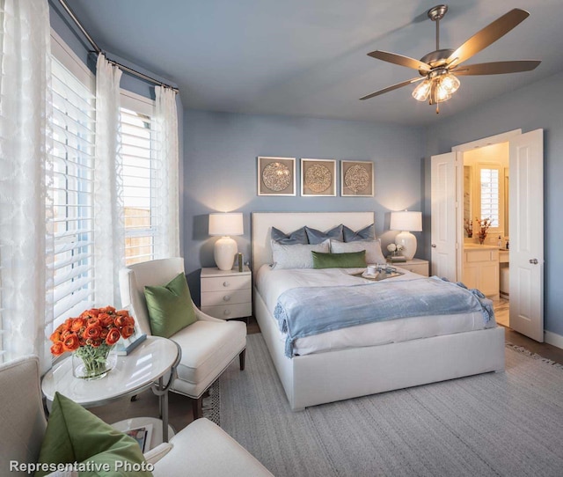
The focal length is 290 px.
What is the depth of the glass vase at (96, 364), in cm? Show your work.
Endpoints: (72, 361), (116, 361)
Real span ≈ 20.9 cm
Span in pixels = 116 − 72 = 44 px
Distance = focal length × real span / span in pixels = 290 × 20.9 / 44 = 137.8 cm
